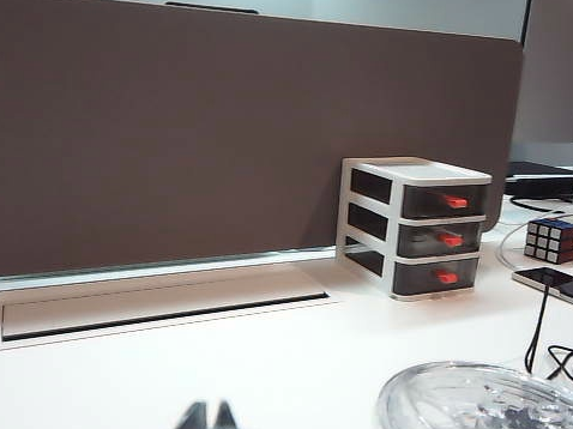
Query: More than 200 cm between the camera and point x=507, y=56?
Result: no
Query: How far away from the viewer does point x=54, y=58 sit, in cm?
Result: around 59.4 cm
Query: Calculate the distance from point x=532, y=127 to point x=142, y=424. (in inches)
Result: around 47.4 in
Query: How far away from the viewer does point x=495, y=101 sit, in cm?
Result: around 88.8 cm
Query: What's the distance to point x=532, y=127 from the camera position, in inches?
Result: around 52.3 in
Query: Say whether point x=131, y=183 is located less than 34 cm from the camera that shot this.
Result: no
